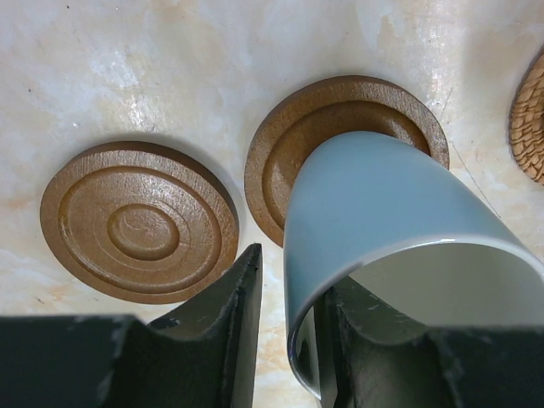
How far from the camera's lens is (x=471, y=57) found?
0.167 metres

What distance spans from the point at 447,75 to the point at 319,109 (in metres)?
0.065

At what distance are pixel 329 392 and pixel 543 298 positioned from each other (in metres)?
0.074

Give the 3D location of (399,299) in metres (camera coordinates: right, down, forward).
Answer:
(0.056, 0.042, 0.157)

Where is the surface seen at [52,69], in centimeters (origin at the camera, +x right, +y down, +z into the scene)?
(-10.1, -6.2, 17.1)

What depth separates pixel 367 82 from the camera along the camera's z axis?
16.4cm

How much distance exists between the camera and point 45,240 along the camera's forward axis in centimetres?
22.6

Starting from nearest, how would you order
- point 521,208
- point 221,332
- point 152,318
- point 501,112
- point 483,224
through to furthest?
point 221,332 < point 483,224 < point 501,112 < point 521,208 < point 152,318

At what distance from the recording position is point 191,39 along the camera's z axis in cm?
16.4

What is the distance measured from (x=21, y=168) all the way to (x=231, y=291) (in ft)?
0.545

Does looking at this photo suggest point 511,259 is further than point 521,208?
No

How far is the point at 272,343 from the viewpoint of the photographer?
28.2 cm

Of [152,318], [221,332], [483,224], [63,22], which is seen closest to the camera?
[221,332]

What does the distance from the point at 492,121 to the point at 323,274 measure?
146 mm

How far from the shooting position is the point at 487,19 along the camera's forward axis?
15.8 centimetres

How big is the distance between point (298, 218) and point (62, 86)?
0.132 meters

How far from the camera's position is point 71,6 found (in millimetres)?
157

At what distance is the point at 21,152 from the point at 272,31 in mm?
144

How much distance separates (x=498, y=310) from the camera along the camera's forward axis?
12.4 cm

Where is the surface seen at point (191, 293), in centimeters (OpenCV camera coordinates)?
(-5.2, 5.8, 23.6)

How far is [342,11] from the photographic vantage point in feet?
0.516

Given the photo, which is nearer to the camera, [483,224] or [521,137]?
[483,224]

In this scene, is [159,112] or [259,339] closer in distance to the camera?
[159,112]
